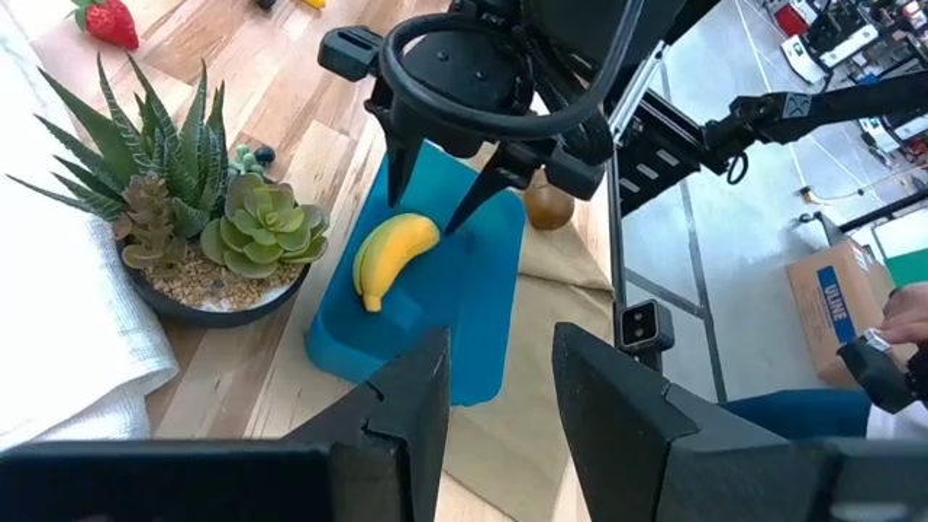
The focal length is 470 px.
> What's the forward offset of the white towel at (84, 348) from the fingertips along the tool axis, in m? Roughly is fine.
0.11
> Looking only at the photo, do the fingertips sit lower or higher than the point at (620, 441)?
higher
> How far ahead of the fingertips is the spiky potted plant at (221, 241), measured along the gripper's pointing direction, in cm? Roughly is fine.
15
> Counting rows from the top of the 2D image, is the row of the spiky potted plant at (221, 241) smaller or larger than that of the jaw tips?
smaller
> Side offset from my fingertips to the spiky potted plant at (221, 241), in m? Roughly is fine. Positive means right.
-0.15
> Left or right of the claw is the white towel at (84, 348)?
left
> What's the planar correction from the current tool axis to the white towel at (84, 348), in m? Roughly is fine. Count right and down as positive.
-0.20, 0.06
